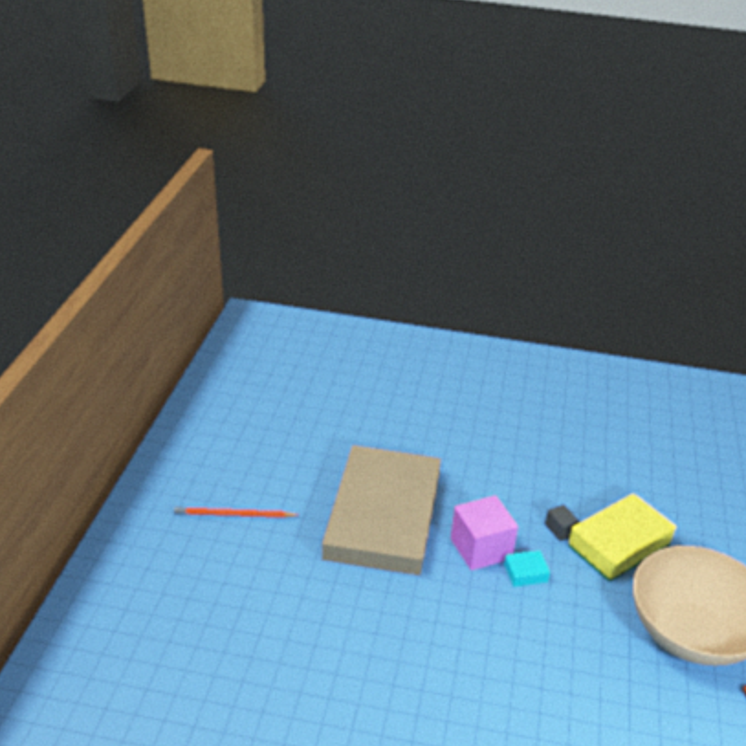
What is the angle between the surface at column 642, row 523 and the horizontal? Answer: 0°
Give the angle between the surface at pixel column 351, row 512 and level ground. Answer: 0°
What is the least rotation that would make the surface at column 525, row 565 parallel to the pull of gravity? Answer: 89°
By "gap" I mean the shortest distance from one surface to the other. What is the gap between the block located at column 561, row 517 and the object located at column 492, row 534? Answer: 62 millimetres
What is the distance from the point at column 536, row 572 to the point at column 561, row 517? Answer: 86 millimetres
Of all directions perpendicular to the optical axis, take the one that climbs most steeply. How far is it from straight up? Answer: 36°
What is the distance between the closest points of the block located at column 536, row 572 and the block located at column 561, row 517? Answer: 41 millimetres
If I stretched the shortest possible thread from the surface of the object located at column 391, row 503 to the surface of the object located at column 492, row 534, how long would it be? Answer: 26 millimetres
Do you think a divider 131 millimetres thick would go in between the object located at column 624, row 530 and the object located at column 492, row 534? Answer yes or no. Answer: no
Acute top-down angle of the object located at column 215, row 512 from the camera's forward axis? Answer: 89°
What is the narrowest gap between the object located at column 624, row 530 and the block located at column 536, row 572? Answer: 44 millimetres
